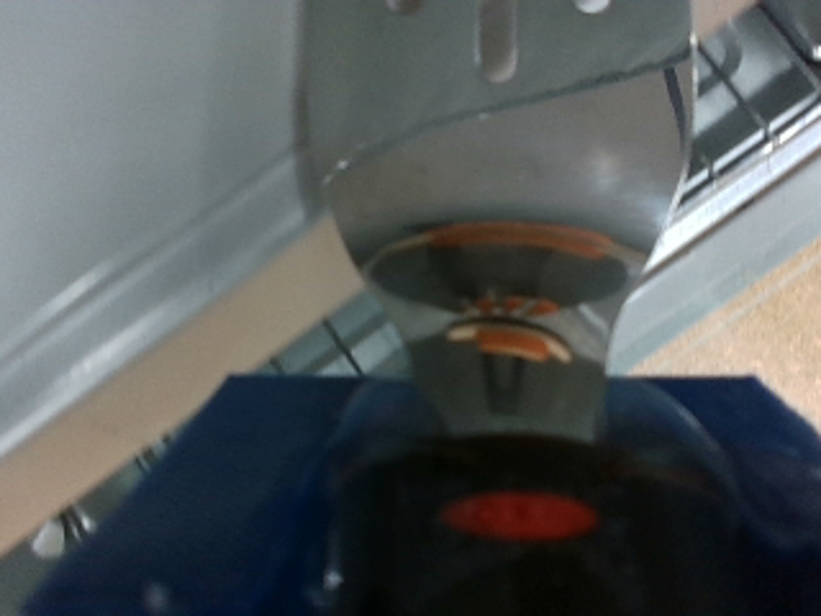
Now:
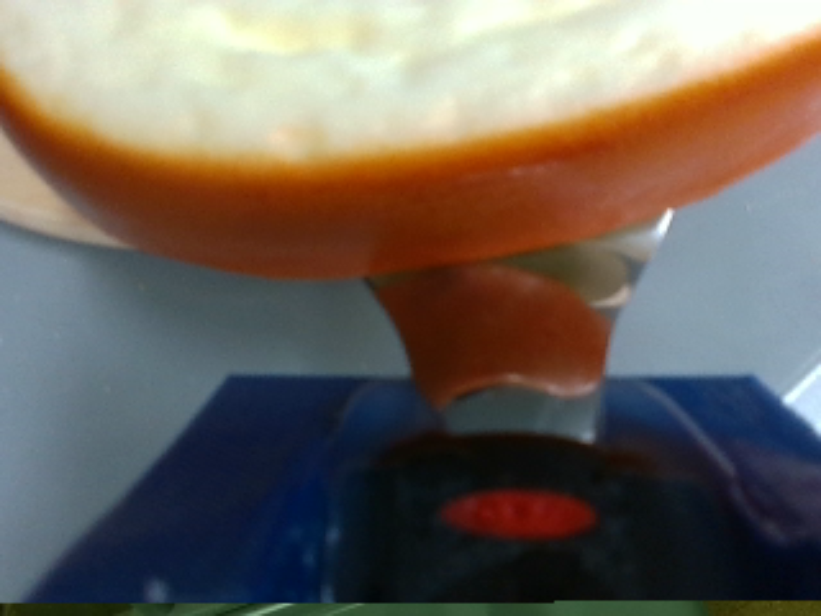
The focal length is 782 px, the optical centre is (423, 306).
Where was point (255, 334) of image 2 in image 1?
out of view
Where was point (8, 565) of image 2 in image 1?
out of view
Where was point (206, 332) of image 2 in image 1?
out of view
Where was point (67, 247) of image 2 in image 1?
out of view
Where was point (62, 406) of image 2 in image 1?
out of view
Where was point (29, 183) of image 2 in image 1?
out of view
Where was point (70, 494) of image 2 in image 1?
out of view
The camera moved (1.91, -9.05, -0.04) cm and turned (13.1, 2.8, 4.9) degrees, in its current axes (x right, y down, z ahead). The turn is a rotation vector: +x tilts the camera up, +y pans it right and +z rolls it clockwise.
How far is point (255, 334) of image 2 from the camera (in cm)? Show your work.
Same point in image 1: out of view, so can't triangulate
Estimated depth ~ 13.4 cm
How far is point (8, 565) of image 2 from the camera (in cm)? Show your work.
Same point in image 1: out of view, so can't triangulate
Estimated depth ~ 12.5 cm
